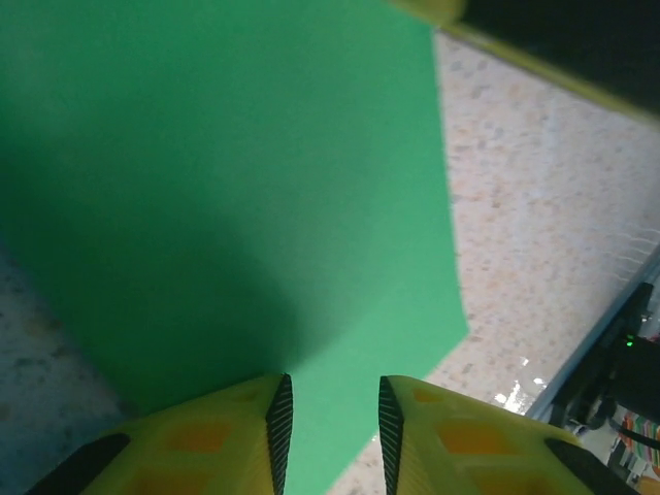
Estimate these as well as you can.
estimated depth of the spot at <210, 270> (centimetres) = 7.4
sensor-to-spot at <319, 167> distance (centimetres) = 8.4
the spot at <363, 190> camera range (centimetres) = 9.5
